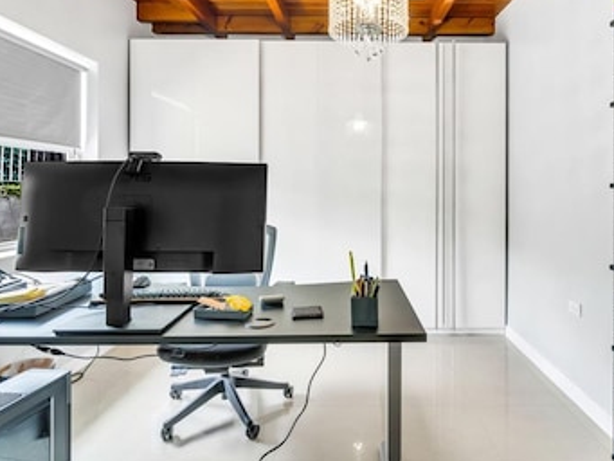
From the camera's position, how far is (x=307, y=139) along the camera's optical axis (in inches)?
163

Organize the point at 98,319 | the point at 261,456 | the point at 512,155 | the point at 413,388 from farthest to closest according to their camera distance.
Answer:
the point at 512,155 > the point at 413,388 > the point at 261,456 > the point at 98,319

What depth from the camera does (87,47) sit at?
3.66m

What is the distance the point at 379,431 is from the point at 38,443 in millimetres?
1525

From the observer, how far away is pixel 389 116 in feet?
13.3

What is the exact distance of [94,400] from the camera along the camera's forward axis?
310 cm

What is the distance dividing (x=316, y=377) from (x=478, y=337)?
1.56 metres

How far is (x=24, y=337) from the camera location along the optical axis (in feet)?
5.01

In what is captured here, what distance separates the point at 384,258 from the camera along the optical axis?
4.16 m

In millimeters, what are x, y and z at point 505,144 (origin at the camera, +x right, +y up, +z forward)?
(1698, 733, 3981)

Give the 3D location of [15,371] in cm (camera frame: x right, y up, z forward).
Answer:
(-158, -76, 294)

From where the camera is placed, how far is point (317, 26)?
4.36 meters

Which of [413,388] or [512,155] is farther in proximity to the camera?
[512,155]

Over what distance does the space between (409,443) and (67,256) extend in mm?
1785

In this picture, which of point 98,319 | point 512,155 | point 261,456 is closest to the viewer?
point 98,319

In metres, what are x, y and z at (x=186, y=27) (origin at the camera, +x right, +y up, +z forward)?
(-1.09, 1.89, 4.54)

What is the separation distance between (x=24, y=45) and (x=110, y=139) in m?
1.01

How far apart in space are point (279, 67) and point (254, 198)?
9.16 ft

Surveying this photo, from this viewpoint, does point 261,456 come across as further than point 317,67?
No

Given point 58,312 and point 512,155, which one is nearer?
point 58,312

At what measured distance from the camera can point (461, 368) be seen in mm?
3427

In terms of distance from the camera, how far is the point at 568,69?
279cm

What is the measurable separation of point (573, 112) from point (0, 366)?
364 centimetres
